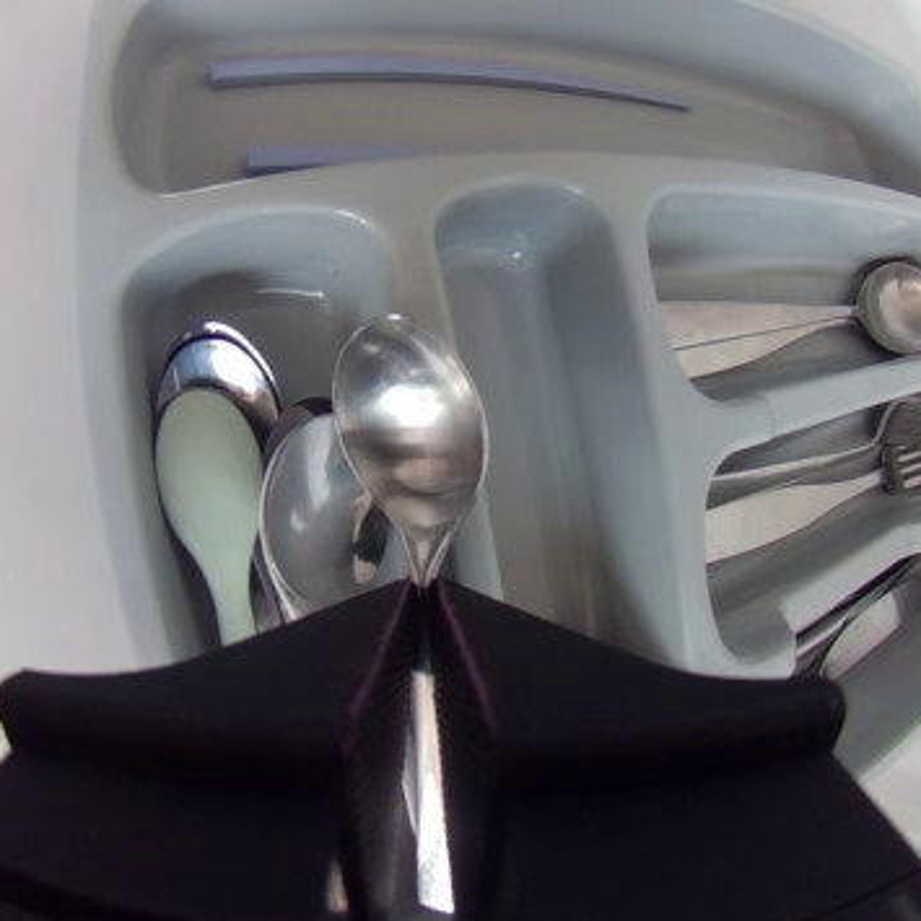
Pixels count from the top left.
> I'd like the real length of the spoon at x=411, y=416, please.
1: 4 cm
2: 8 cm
1
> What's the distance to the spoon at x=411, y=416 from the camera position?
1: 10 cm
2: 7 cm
1
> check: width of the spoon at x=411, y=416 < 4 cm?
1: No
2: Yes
2
